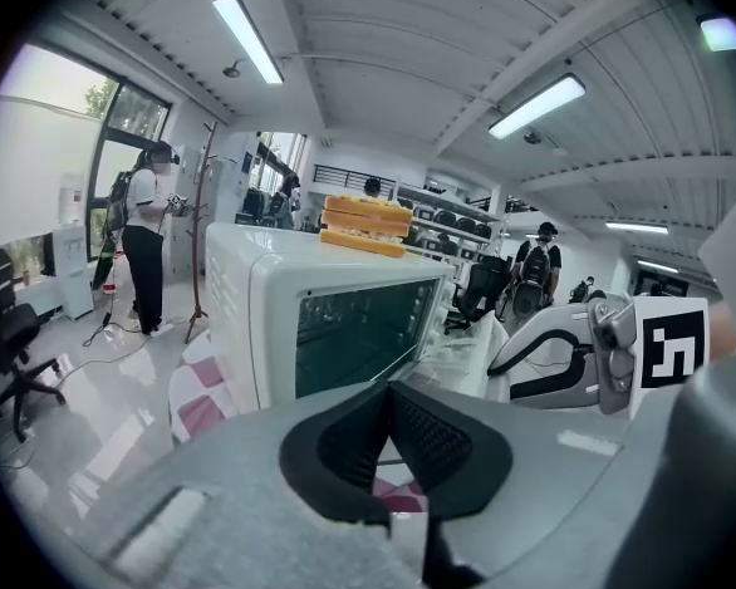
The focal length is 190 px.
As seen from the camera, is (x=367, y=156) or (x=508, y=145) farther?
(x=367, y=156)

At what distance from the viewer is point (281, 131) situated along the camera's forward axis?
2.463m

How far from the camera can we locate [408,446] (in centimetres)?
8.4

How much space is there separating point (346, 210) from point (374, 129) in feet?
11.391

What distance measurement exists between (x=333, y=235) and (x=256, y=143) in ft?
15.899

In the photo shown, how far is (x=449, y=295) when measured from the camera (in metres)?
0.393

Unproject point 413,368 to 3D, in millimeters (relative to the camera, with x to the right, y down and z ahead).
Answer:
(104, 174, 418)

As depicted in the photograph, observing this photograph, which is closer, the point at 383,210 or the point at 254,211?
the point at 383,210

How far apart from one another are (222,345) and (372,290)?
0.343m

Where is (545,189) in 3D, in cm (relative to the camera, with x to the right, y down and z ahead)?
(310.8, -185.7, 222.6)

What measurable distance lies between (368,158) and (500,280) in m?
4.252

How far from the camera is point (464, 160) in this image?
262.4 cm

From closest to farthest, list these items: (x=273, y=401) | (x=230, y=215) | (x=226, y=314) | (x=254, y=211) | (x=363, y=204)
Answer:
(x=273, y=401), (x=226, y=314), (x=363, y=204), (x=230, y=215), (x=254, y=211)

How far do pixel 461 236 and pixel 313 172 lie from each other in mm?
4123

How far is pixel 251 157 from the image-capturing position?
315.5cm

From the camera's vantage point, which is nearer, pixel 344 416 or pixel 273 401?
pixel 344 416

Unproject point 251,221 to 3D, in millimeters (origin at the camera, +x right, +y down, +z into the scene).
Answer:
(-2577, -1566, 3699)

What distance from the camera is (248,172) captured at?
324.9cm

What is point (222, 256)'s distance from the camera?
14.9cm

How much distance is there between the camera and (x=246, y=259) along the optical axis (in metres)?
0.109

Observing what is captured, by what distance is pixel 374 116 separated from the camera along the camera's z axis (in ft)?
7.163

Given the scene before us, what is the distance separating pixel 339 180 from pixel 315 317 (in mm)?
5006

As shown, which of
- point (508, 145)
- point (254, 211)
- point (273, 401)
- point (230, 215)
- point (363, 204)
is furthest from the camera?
point (254, 211)
